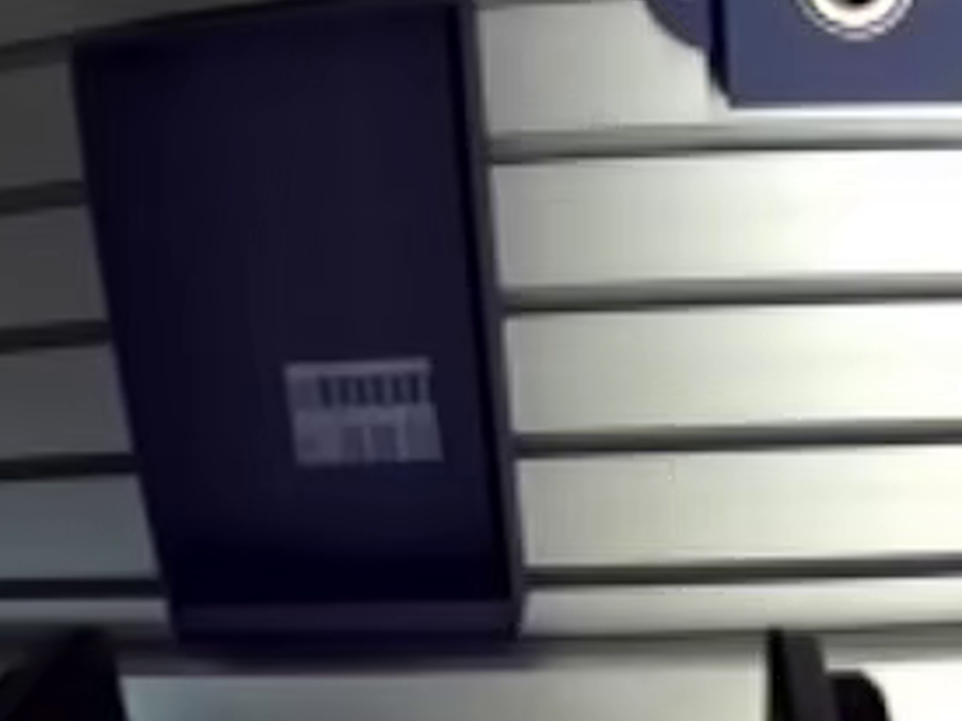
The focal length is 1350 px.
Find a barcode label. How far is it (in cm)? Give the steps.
Position in the image: (358, 404)
Opposite edges: (360, 361), (366, 462)
Span in the image = √((366 - 360)² + (462 - 361)²) = 101 px
Actual span ≈ 3.5 cm
Distance from the camera = focal length × actual span / span in the image = 1350 × 3.5 / 101 = 46.8 cm
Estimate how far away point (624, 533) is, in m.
0.461
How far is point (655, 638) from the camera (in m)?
0.478
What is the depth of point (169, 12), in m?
0.387
